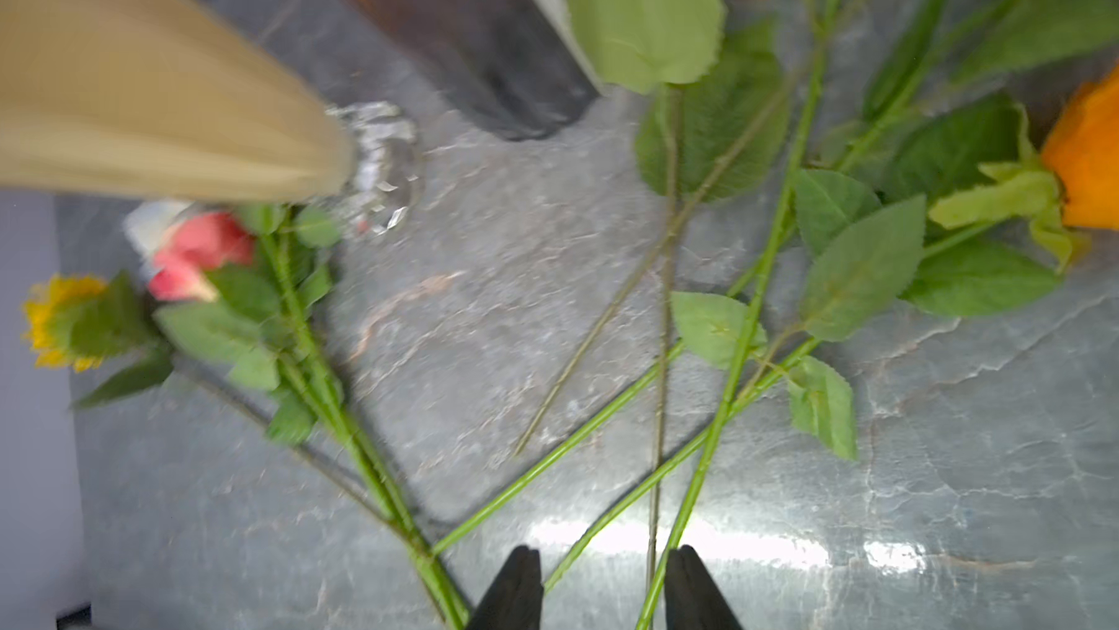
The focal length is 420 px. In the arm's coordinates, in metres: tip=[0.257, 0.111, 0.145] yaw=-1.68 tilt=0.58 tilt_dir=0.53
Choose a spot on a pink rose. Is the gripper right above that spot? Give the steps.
Pink rose: at (205, 243)
Spot straight below the gripper: (693, 437)
Error right in the image ≈ -0.332 m
Error up in the image ≈ 0.107 m
Image right, in the arm's axes = (cos(yaw), sin(yaw)) = (cos(-1.68), sin(-1.68)) = (-0.109, -0.994)
Image up, in the arm's axes = (-sin(yaw), cos(yaw)) = (0.994, -0.109)
Move = error right × image right + error up × image up = -0.332 × (-0.109, -0.994) + 0.107 × (0.994, -0.109) = (0.143, 0.318) m
Goal = tip + move = (0.257, 0.111) + (0.143, 0.318) = (0.400, 0.429) m
Distance to move = √(0.143² + 0.318²) = 0.349 m
Lined up (within 0.02 m)? 0.349 ≥ 0.02, so no
